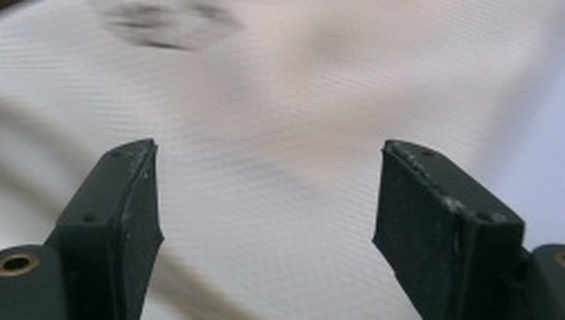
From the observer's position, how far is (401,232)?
0.10 metres

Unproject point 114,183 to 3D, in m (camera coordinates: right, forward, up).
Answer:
(-0.030, 0.085, -0.004)

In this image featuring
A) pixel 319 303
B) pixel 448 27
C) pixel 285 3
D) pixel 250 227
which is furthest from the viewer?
pixel 285 3

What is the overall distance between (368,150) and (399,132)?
0.67 inches

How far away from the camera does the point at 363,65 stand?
253 millimetres

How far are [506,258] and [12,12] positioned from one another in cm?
34.2

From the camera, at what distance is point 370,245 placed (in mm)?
177

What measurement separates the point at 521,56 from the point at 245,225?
15.8 cm

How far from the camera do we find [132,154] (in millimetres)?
102

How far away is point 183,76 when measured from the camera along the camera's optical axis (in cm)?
27.0

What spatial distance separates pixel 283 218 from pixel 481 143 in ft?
0.28

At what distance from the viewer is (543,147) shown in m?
0.20

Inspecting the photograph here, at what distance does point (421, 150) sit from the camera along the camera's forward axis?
10.6 cm

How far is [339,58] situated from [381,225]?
0.527 feet

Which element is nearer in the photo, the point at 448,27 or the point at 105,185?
the point at 105,185

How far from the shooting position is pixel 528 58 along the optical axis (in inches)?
9.43

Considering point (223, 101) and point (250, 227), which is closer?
point (250, 227)

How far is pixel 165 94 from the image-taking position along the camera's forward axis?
259mm

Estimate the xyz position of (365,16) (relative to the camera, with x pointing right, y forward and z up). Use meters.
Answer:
(0.048, 0.288, 0.084)

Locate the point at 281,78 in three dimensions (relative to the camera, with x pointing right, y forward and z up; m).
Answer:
(-0.001, 0.255, 0.042)

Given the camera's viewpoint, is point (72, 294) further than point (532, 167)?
No

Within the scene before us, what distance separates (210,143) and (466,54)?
5.29 inches

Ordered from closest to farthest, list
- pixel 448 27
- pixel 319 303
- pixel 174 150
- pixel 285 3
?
pixel 319 303
pixel 174 150
pixel 448 27
pixel 285 3
